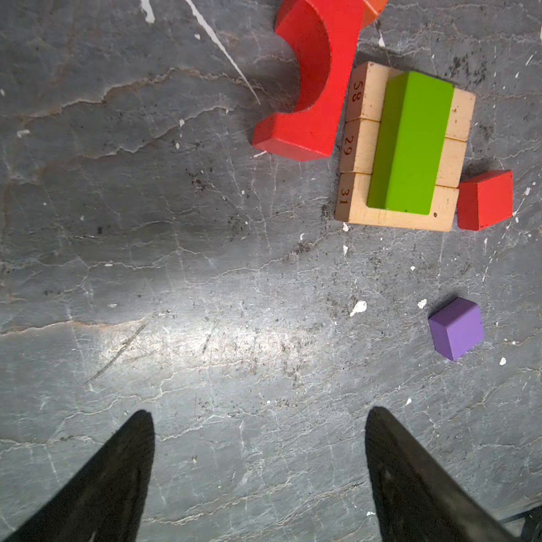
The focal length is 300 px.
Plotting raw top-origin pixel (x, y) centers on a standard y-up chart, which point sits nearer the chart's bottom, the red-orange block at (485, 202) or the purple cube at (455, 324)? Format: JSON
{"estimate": "the red-orange block"}
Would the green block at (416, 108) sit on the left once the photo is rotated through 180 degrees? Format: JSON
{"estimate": "yes"}
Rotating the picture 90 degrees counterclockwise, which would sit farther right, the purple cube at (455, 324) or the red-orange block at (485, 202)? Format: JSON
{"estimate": "the purple cube"}
